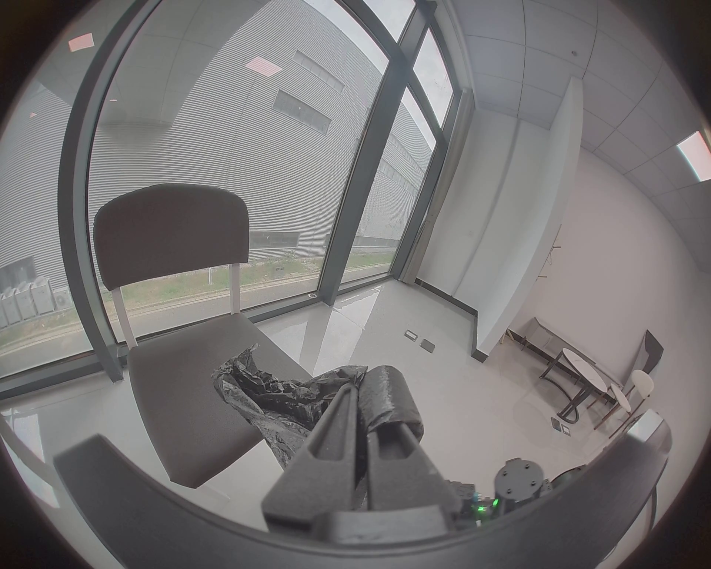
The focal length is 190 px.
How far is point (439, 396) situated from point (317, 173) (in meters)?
1.579

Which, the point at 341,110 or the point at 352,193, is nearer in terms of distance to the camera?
the point at 341,110

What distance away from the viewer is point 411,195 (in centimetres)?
221.6

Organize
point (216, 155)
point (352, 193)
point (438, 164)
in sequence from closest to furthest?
point (216, 155), point (352, 193), point (438, 164)

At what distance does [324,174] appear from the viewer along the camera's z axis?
1.110 metres

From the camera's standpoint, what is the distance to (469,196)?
2284 millimetres

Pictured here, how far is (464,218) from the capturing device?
238.8cm

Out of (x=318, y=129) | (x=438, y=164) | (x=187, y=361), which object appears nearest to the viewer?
(x=187, y=361)

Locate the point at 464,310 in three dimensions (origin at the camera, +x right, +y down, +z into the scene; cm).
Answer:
(161.9, 37.2, 259.3)

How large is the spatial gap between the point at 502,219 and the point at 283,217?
2670 millimetres

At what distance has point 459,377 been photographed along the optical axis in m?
1.250

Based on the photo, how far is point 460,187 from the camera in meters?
2.315

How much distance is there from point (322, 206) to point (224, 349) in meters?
1.090

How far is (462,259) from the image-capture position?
252.4 cm

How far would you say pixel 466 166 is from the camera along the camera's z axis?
7.178ft

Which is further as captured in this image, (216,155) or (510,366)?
(510,366)

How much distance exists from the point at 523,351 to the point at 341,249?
2.654 metres

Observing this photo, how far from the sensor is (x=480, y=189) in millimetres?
2185

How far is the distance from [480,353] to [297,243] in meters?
1.791

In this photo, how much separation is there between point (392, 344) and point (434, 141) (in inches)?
98.12

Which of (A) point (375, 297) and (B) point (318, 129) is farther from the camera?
(A) point (375, 297)

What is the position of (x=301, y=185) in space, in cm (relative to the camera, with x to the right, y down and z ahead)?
(-31.7, -58.9, 102.8)

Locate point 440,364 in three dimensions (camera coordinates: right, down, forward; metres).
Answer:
(0.654, 0.609, 1.339)
